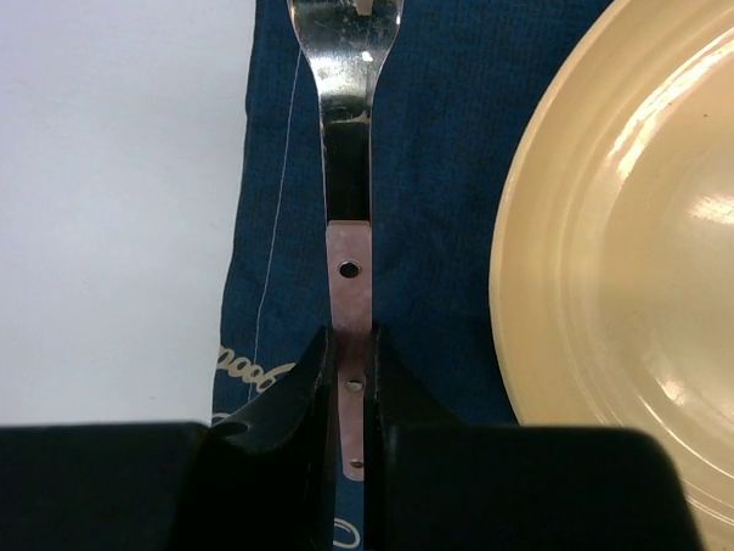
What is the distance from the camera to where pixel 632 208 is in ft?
0.442

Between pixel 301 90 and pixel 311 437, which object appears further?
pixel 301 90

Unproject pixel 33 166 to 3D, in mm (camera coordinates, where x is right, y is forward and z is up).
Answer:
(-154, 222, 51)

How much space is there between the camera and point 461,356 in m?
0.166

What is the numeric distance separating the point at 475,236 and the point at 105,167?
0.161 metres

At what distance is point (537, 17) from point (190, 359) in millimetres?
184

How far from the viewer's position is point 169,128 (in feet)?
0.631

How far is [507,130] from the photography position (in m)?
0.148

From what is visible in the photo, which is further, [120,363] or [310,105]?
[120,363]

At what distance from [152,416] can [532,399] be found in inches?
6.86

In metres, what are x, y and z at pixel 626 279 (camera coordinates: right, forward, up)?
(0.076, 0.139, -0.001)

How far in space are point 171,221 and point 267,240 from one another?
47 millimetres

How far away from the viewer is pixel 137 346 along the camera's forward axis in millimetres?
220

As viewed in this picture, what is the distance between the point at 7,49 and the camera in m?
0.214

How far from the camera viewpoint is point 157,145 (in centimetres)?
19.6

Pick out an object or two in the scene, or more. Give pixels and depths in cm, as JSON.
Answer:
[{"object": "fork", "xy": [348, 161], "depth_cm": 11.2}, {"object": "yellow plate", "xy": [639, 258], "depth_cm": 13.7}, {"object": "navy placemat", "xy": [445, 161], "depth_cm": 15.6}]

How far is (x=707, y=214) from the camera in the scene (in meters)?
0.130

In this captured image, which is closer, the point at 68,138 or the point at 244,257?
the point at 244,257
